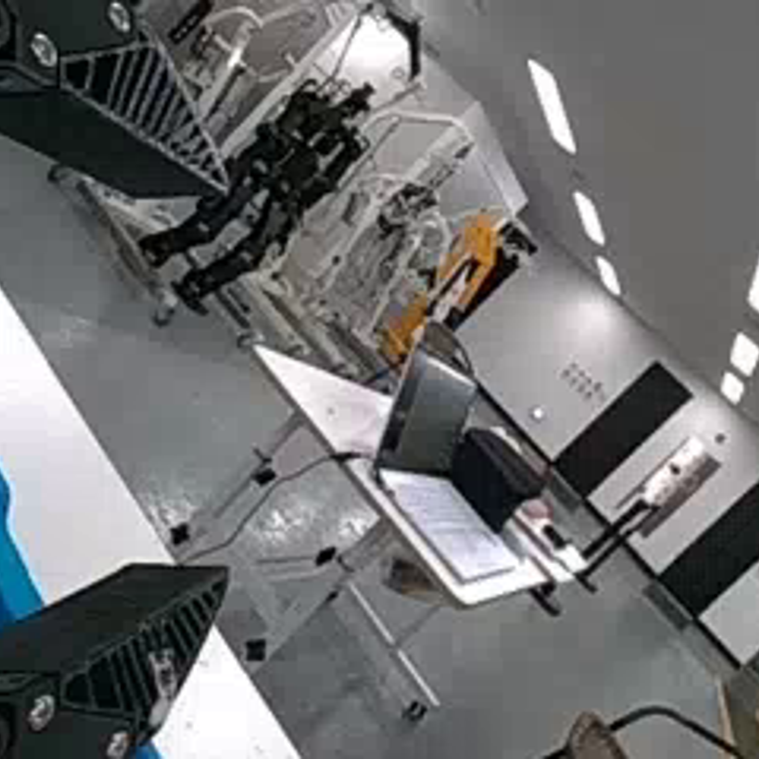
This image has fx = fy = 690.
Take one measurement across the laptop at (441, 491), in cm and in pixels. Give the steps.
True size ≈ 37.6 cm
Opposite edges: (410, 360), (462, 578)
Apparent size = √((462 - 410)² + (578 - 360)²) = 224 px
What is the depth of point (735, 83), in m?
3.472
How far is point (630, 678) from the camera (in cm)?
465.0
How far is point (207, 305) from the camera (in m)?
3.726
